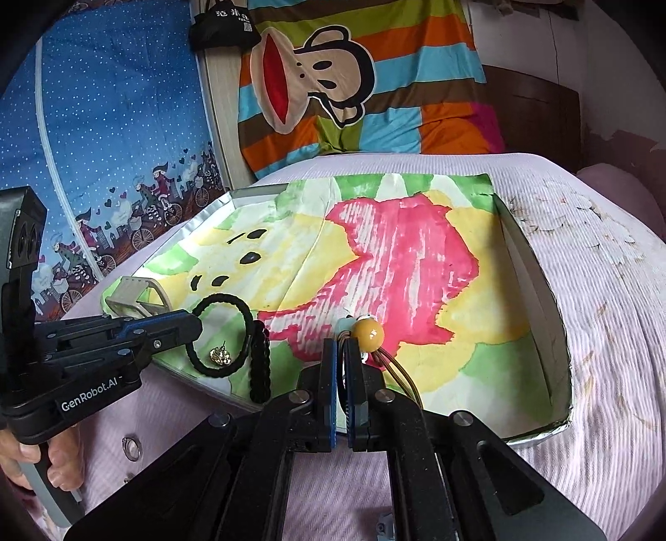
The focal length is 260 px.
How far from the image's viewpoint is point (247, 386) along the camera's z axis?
0.143 metres

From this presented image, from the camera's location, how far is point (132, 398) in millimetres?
144

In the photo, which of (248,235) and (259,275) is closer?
(259,275)

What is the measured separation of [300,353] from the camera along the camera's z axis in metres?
0.158

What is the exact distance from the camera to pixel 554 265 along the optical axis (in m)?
0.160

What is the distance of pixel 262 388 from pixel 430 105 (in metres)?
1.288

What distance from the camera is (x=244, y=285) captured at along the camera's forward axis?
0.217 m

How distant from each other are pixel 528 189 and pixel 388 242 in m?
0.199

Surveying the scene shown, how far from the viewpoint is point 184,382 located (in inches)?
5.73

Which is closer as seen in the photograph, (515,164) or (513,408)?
(513,408)

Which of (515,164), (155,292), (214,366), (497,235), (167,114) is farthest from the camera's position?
(167,114)

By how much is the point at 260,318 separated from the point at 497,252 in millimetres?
204

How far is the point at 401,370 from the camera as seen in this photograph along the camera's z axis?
0.133 meters

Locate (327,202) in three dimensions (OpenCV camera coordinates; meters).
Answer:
(-0.008, -0.090, 0.285)

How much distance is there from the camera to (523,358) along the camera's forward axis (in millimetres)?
118

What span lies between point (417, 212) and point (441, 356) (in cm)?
15.5

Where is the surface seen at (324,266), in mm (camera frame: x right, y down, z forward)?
(-9, -13, 222)

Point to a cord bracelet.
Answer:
[369, 333]
